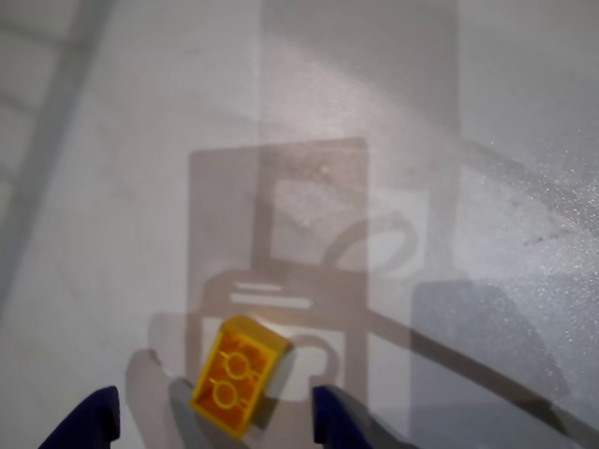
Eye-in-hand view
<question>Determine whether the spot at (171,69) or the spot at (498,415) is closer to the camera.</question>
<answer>the spot at (498,415)</answer>
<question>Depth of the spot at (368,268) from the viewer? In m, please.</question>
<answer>0.086 m</answer>
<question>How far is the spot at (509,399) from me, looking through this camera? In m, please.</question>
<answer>0.076 m</answer>
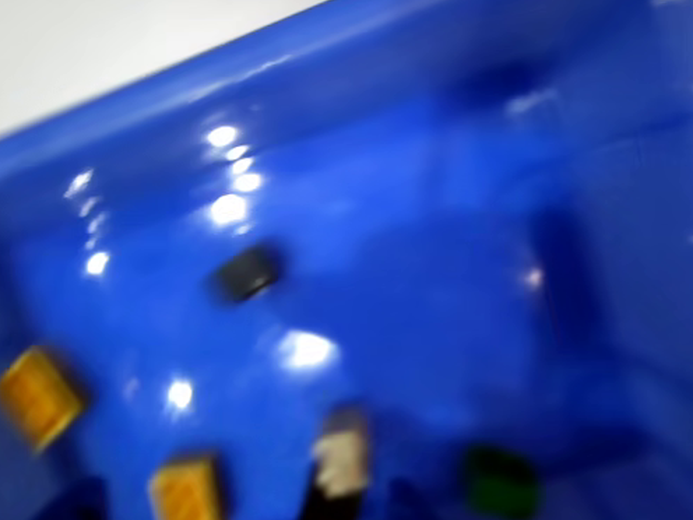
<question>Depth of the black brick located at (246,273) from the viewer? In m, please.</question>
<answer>0.150 m</answer>
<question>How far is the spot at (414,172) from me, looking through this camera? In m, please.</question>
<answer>0.146 m</answer>
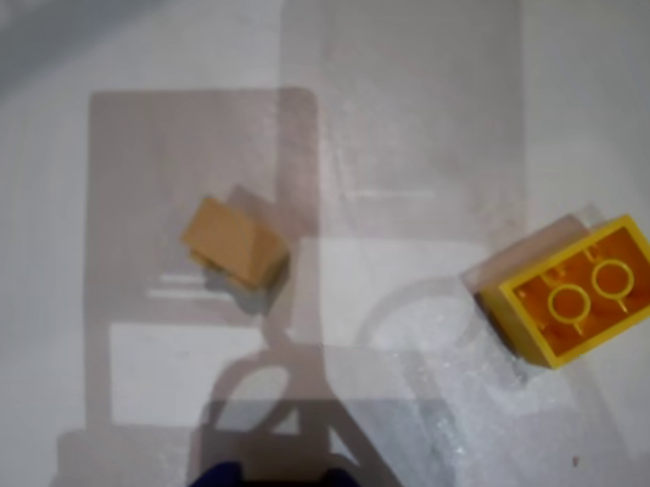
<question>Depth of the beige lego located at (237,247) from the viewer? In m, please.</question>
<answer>0.062 m</answer>
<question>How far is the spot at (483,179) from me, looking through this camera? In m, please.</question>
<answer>0.079 m</answer>
